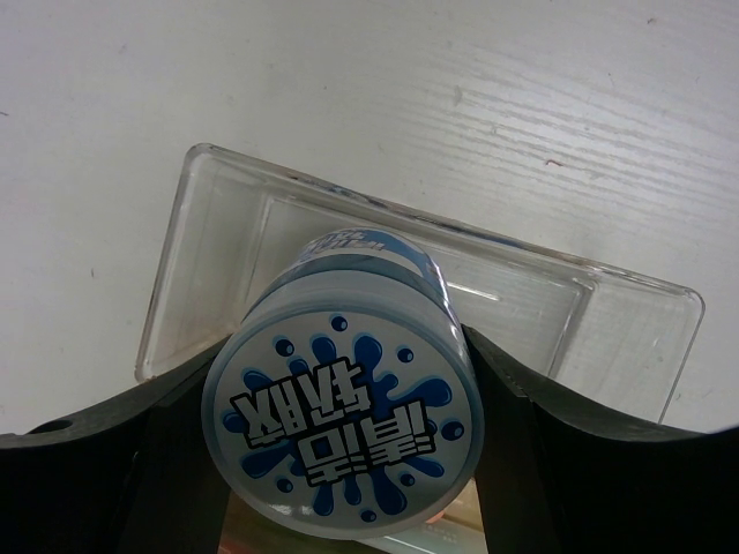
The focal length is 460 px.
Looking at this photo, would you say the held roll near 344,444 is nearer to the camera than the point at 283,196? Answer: yes
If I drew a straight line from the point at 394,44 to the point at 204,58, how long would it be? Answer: Measured point to point, the point at 394,44 and the point at 204,58 are 3.1 inches apart.
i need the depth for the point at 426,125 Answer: In this image, the depth of the point at 426,125 is roughly 7.4 inches.
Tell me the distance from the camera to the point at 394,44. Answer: In camera coordinates, the point at 394,44 has a depth of 7.2 inches.
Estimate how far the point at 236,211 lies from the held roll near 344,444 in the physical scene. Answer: Going straight from the held roll near 344,444 to the point at 236,211 covers 5.2 inches.
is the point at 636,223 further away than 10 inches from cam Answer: no
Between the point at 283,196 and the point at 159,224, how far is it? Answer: The real-world distance between the point at 159,224 and the point at 283,196 is approximately 2.3 inches.
